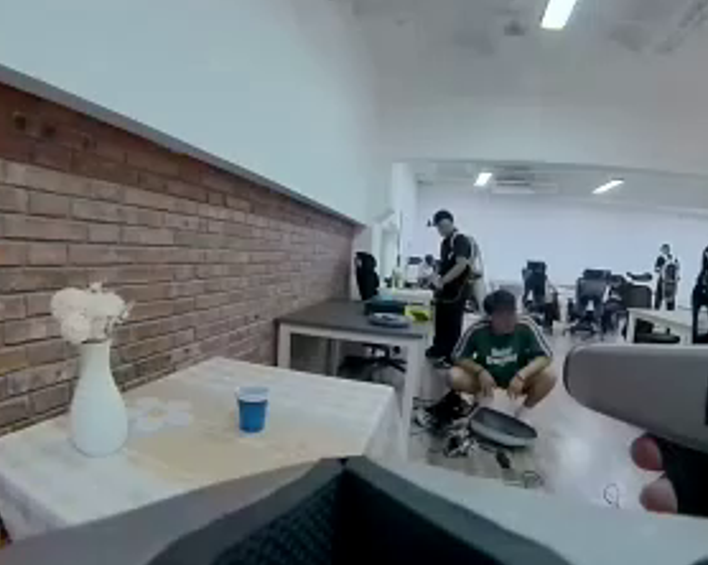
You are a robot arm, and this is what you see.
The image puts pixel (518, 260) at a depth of 5.6m.
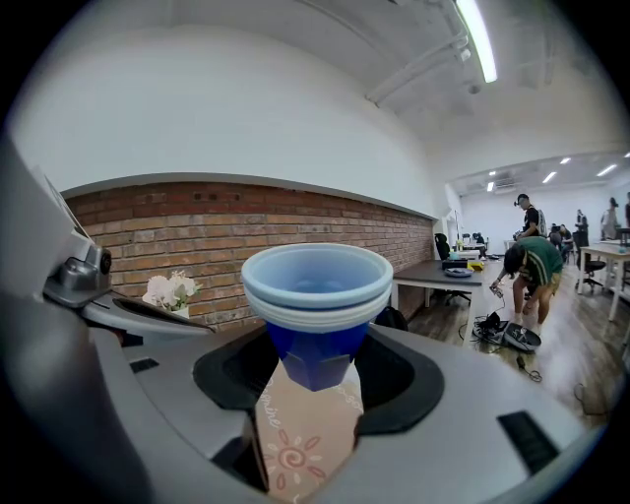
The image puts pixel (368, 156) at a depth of 1.1m.
